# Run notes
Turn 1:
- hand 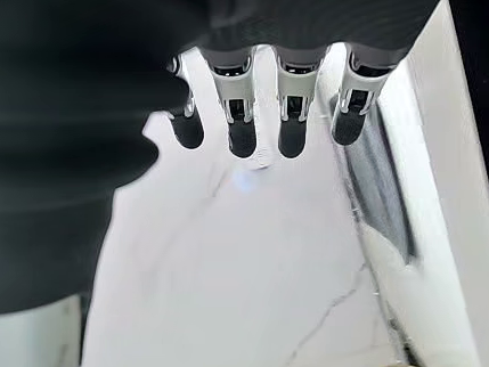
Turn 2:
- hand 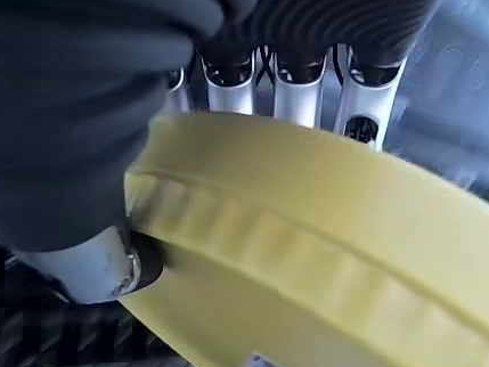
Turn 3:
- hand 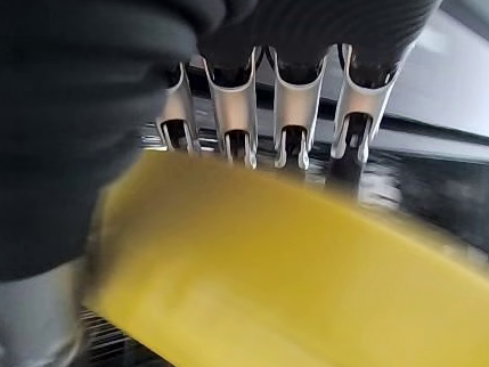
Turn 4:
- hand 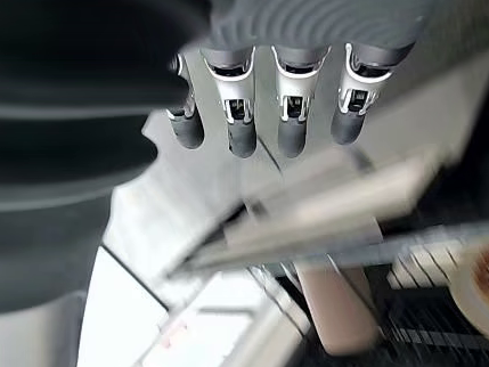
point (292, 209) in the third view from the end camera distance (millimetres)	79
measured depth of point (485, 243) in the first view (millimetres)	300
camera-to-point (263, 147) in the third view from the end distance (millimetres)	90
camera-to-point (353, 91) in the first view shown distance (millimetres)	146
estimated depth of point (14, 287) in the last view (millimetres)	62
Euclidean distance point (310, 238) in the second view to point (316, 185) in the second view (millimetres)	12
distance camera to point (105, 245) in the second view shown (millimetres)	86
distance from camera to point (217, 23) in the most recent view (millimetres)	76
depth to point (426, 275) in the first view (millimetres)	404
